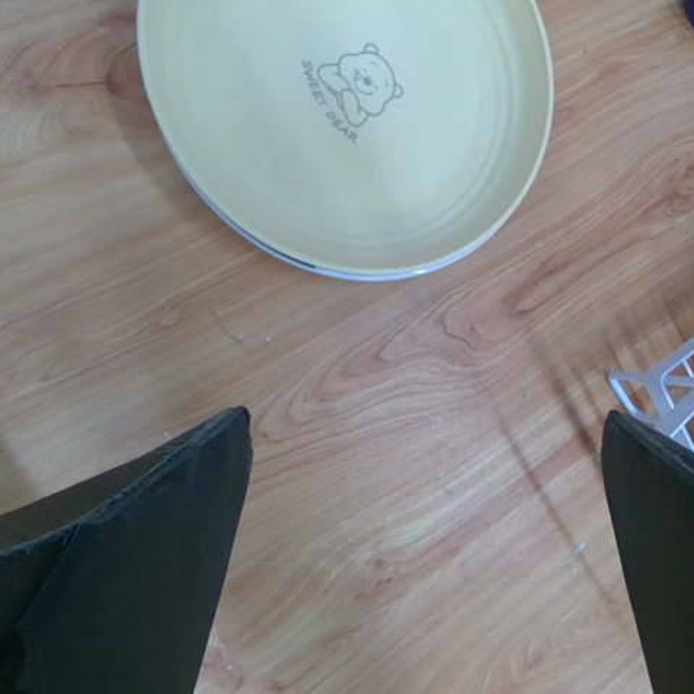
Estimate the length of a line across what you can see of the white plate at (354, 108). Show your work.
Physical size ≈ 18.4 cm
Edges: (166, 138), (547, 138)
Apparent size = 547 − 166 = 381 px
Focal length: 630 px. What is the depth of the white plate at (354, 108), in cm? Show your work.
Depth = focal length × physical size ÷ apparent size = 630 × 18.4 ÷ 381 = 30.4 cm
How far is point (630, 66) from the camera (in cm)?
38.6
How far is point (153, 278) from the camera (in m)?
0.295
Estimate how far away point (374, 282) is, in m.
0.332
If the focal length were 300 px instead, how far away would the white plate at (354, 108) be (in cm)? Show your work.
Depth = focal length × physical size ÷ apparent size = 300 × 18.4 ÷ 381 = 14.5 cm
